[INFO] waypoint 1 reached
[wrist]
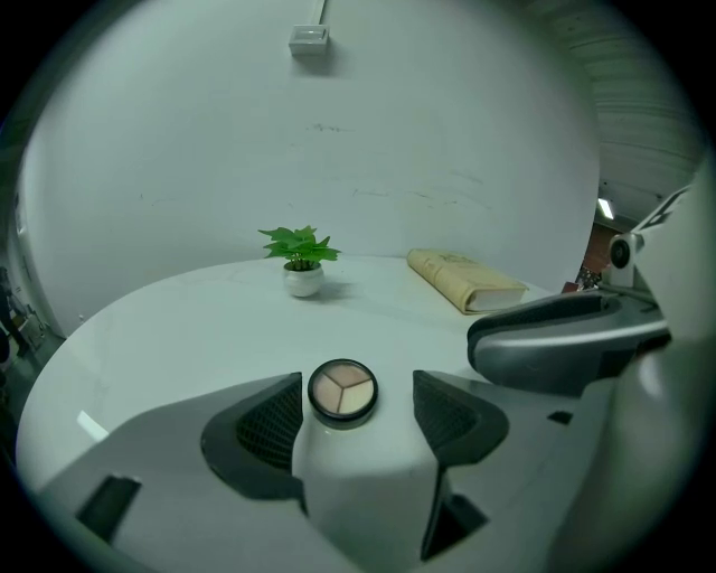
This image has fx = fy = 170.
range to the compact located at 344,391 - 4.2 inches
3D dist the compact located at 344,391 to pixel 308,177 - 17.0 inches
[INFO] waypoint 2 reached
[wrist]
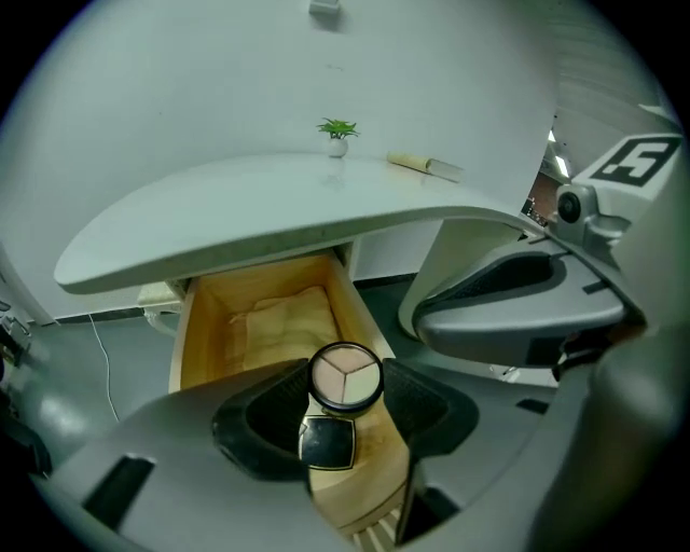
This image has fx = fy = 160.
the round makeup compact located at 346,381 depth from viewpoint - 3.5 inches
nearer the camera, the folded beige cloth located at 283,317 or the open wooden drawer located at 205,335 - The open wooden drawer
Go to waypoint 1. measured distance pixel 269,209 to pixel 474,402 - 18.8 inches
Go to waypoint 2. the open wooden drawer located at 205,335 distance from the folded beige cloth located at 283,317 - 4.8 inches
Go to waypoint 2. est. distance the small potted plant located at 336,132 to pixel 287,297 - 15.1 inches
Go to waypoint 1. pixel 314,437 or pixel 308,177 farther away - Pixel 308,177
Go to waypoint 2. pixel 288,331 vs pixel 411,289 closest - Pixel 288,331
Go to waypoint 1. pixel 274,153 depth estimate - 12.3 inches
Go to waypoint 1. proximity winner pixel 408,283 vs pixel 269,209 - Pixel 408,283
